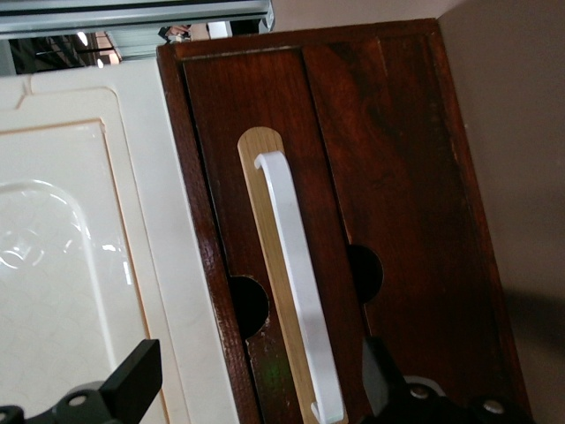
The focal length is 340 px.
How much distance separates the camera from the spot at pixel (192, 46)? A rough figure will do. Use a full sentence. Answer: As far as I can tell, the spot at pixel (192, 46) is 9 inches from the camera.
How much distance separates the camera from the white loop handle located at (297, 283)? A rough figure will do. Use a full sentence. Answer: As far as I can tell, the white loop handle located at (297, 283) is 8 inches from the camera.
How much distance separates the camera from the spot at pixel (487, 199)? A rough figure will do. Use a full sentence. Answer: As far as I can tell, the spot at pixel (487, 199) is 10 inches from the camera.
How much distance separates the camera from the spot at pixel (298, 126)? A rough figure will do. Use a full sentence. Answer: As far as I can tell, the spot at pixel (298, 126) is 9 inches from the camera.
